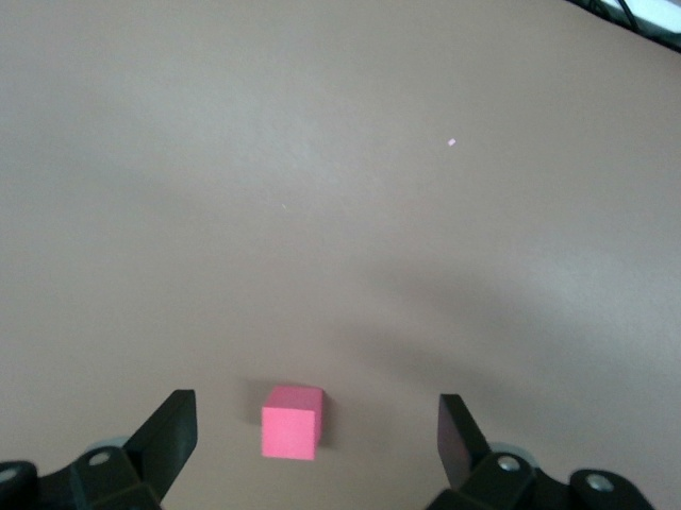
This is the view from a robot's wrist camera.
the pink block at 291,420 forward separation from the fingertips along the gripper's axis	283 mm
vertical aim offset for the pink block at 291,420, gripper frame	down 143 mm
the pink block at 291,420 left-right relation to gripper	left
